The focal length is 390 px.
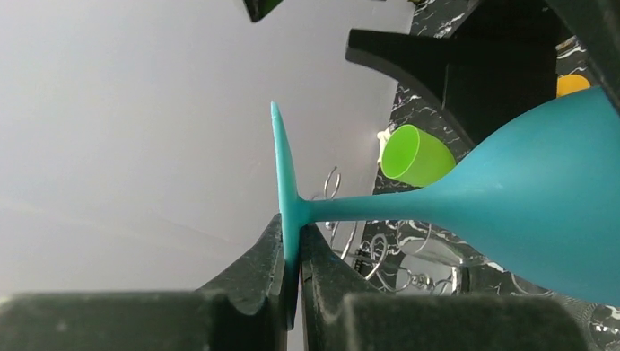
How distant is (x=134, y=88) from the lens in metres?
0.708

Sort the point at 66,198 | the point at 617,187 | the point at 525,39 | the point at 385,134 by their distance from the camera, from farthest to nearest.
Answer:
the point at 385,134 > the point at 66,198 > the point at 525,39 > the point at 617,187

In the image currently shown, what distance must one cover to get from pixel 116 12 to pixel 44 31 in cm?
12.5

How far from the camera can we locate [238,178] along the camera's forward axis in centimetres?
78.1

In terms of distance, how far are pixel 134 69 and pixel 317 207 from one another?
2.294 feet

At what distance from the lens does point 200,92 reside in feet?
2.495

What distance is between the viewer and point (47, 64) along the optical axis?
65.0 cm

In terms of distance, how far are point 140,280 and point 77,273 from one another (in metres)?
0.103

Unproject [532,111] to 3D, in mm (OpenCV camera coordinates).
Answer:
(74, -21, 130)

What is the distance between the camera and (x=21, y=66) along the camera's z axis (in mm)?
634

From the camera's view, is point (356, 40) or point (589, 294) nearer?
point (589, 294)

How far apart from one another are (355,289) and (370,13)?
3.178ft

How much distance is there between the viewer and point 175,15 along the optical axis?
74.8 cm

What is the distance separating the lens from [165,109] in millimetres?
731

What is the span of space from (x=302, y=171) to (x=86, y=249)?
0.437m

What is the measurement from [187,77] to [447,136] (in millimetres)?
512

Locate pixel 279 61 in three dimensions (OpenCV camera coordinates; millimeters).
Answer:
(-66, -245, 836)

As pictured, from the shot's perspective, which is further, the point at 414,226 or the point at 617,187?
the point at 414,226

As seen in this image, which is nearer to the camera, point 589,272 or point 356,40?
point 589,272

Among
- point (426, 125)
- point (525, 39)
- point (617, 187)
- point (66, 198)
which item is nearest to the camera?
point (617, 187)

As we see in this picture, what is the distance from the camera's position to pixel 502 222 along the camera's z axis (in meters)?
0.122

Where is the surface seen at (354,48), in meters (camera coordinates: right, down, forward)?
(0.021, -0.061, 0.187)

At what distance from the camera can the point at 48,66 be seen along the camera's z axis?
65.2 cm
